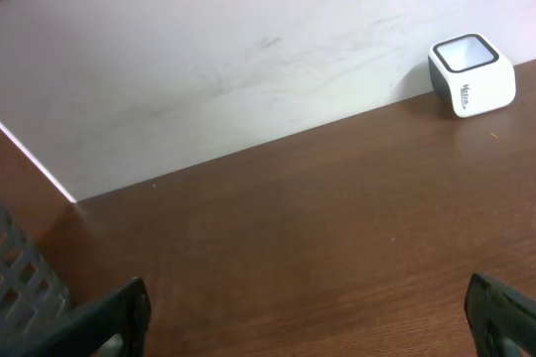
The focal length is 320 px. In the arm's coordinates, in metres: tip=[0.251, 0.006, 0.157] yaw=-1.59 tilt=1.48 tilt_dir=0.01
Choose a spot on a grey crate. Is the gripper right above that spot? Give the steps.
Grey crate: pixel (29, 293)
Going straight down, the gripper lands: below the image
Gap right in the image ≈ -0.313 m
Gap up in the image ≈ 0.143 m
Image right, in the arm's axes = (cos(yaw), sin(yaw)) = (cos(-1.59), sin(-1.59)) = (-0.019, -1.000)
Image up, in the arm's axes = (-sin(yaw), cos(yaw)) = (1.000, -0.019)
Move = gap right × image right + gap up × image up = -0.313 × (-0.019, -1.000) + 0.143 × (1.000, -0.019) = (0.149, 0.310) m
Goal = tip + move = (0.251, 0.006) + (0.149, 0.310) = (0.400, 0.316) m
Length of the move = √(0.149² + 0.310²) = 0.344 m
Lined up (within 0.02 m)? 0.344 ≥ 0.02, so no
